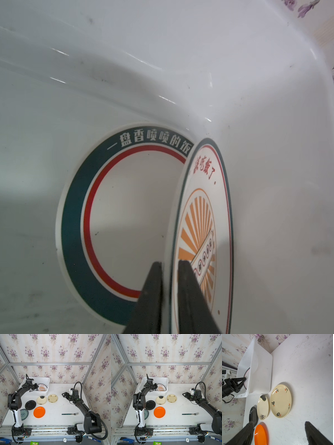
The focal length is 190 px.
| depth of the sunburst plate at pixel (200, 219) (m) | 0.147 |
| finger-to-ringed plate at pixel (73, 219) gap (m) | 0.100 |
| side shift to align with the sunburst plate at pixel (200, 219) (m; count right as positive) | 0.023 |
